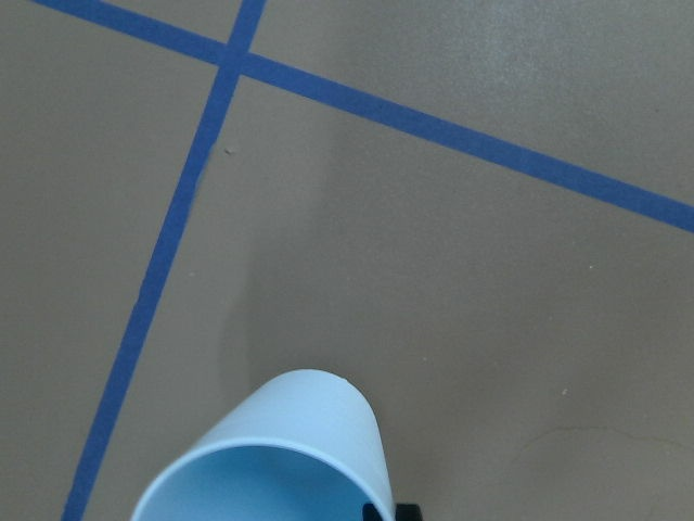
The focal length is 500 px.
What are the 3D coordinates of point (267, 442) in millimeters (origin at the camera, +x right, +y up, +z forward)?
(-22, -51, 139)

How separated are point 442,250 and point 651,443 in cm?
11.9

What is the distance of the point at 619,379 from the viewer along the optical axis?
20.9cm

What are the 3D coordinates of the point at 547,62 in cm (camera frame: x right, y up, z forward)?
(8.2, 8.1, 20.6)

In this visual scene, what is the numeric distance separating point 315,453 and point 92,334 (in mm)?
138

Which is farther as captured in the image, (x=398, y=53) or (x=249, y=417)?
(x=398, y=53)

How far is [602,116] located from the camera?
0.205 meters

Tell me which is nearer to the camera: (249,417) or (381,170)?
(249,417)

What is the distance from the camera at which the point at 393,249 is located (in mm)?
213

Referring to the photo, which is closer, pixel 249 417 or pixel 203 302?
pixel 249 417

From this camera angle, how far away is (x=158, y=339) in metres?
0.222

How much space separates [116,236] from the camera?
0.222 m

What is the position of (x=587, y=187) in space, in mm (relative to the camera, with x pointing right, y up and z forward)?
(99, 30, 206)

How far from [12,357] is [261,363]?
116mm

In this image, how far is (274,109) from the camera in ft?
0.704

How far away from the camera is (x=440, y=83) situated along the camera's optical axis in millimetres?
209

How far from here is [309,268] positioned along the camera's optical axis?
216 mm

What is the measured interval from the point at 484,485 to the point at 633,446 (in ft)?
0.212

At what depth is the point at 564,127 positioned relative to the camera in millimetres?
206

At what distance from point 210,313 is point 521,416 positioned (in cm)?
14.1

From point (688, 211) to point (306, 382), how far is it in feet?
0.555
